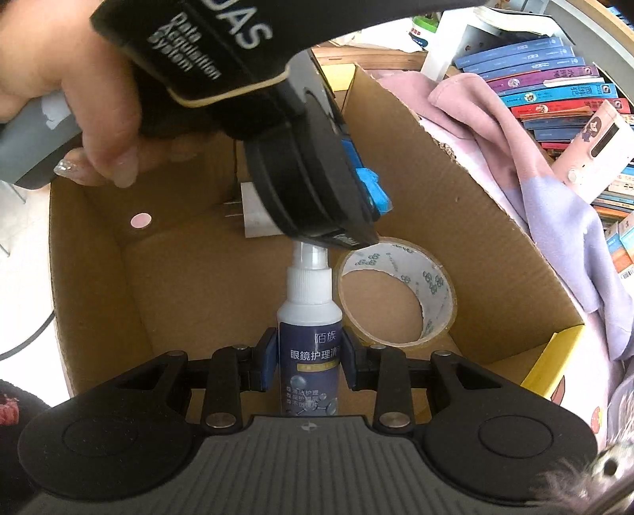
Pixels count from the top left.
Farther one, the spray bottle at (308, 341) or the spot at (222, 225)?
That would be the spot at (222, 225).

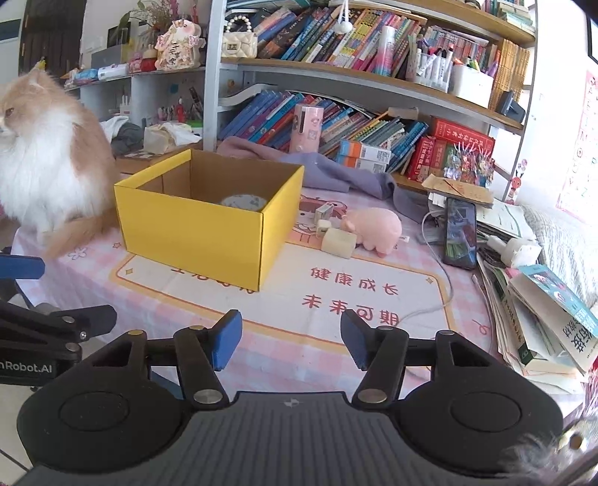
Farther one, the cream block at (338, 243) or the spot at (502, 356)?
That would be the cream block at (338, 243).

